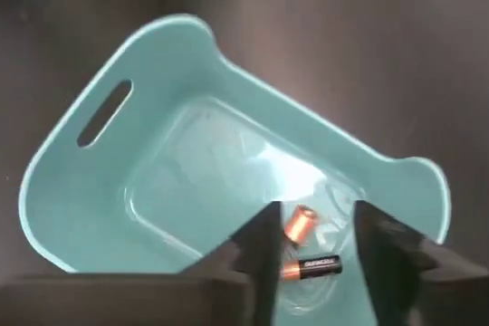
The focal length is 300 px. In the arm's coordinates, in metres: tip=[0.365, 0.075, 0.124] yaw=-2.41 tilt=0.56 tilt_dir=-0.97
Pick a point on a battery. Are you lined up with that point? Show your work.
Battery: at (301, 225)
Where the gripper would land: (288, 218)
Gap right in the image ≈ 0.008 m
Gap up in the image ≈ -0.005 m
Image right, in the arm's axes = (cos(yaw), sin(yaw)) = (cos(-2.41), sin(-2.41)) = (-0.744, -0.668)
Image up, in the arm's axes = (-sin(yaw), cos(yaw)) = (0.668, -0.744)
Move = gap right × image right + gap up × image up = 0.008 × (-0.744, -0.668) + (-0.005) × (0.668, -0.744) = (-0.009, -0.002) m
New position = tip + move = (0.365, 0.075) + (-0.009, -0.002) = (0.356, 0.073) m
Length of the move = √((-0.009)² + (-0.002)²) = 0.009 m
Lined up (within 0.02 m)? 0.009 < 0.02, so yes
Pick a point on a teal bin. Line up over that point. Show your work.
Teal bin: at (208, 148)
Where the gripper would land: (288, 218)
Gap right in the image ≈ -0.064 m
Gap up in the image ≈ 0.055 m
Image right, in the arm's axes = (cos(yaw), sin(yaw)) = (cos(-2.41), sin(-2.41)) = (-0.744, -0.668)
Image up, in the arm's axes = (-sin(yaw), cos(yaw)) = (0.668, -0.744)
Move = gap right × image right + gap up × image up = -0.064 × (-0.744, -0.668) + 0.055 × (0.668, -0.744) = (0.084, 0.002) m
New position = tip + move = (0.365, 0.075) + (0.084, 0.002) = (0.449, 0.077) m
Length of the move = √(0.084² + 0.002²) = 0.084 m
Lined up already (within 0.02 m)? 0.084 ≥ 0.02, so no
